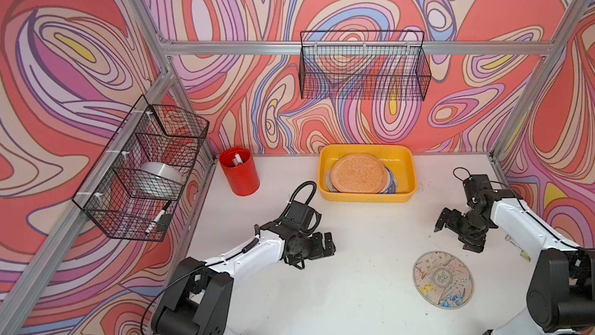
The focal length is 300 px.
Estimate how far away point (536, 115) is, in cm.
103.0
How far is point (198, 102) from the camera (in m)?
1.071
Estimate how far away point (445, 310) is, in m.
0.853
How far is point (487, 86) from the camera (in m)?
1.041
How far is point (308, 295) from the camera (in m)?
0.882
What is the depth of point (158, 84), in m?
0.895
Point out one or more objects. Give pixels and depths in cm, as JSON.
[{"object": "red cylindrical cup", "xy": [239, 164], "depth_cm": 102.1}, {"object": "beige wave pattern coaster", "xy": [441, 278], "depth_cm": 89.8}, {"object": "silver tape roll in basket", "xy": [156, 179], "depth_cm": 70.9}]
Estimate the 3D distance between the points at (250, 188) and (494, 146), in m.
0.997
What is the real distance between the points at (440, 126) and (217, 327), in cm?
102.0
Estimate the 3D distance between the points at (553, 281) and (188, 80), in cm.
111.2
